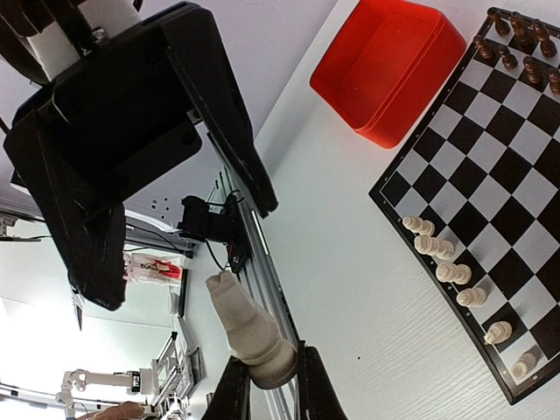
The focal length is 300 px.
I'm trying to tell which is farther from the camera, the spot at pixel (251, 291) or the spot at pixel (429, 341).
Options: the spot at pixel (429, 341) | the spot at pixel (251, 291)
the spot at pixel (251, 291)
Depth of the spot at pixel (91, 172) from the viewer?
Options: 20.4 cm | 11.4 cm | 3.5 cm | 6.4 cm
11.4 cm
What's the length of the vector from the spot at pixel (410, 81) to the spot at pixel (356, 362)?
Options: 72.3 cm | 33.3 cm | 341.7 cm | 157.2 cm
33.3 cm
